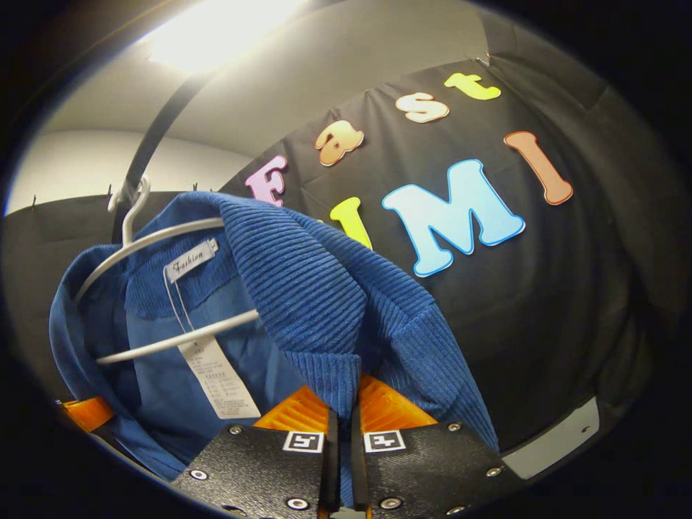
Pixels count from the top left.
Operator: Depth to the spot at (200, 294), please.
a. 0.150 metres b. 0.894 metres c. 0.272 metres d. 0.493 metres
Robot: a
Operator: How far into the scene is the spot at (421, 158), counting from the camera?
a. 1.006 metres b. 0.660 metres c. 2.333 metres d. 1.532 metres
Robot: b
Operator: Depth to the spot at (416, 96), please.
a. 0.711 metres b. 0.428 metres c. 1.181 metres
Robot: a
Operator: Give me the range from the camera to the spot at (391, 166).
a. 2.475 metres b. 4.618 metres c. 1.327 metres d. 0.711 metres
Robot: d
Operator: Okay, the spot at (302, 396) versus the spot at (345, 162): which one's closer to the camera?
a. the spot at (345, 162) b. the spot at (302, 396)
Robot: b
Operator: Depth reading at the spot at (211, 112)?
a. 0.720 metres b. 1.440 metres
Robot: b
